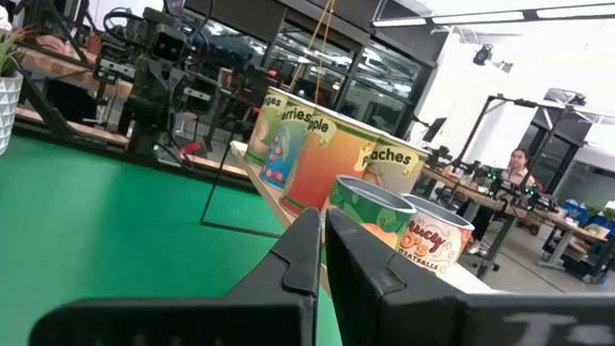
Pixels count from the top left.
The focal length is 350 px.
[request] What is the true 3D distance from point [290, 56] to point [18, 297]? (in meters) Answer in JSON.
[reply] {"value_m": 5.029}
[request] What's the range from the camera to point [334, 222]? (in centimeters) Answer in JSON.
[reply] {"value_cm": 9.6}
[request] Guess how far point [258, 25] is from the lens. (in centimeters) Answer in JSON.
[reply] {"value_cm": 479.3}
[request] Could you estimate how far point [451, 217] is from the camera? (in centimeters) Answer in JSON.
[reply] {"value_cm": 30.6}
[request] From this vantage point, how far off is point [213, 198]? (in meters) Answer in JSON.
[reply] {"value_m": 0.702}
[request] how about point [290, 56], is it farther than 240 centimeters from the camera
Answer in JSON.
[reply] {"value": true}
